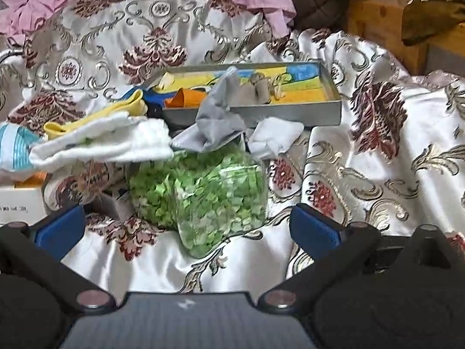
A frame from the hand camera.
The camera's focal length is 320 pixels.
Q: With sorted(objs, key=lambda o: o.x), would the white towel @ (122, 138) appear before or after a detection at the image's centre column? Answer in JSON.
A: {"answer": "before"}
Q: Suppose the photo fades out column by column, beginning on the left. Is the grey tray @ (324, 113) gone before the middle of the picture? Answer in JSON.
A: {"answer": "no"}
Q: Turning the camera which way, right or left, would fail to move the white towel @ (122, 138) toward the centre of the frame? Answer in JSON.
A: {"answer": "right"}
